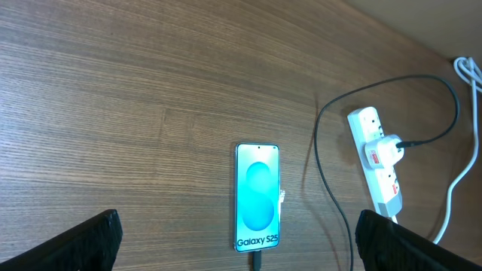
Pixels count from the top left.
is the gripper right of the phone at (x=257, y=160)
no
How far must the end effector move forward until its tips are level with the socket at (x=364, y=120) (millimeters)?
About 335 millimeters, forward only.
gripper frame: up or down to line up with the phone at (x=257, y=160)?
Go down.
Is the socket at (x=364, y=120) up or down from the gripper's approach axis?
Shift down.
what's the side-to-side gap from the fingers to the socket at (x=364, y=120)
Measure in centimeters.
That's 22.0 centimeters right.
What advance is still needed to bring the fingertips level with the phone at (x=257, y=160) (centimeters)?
Approximately 22.6 centimeters.
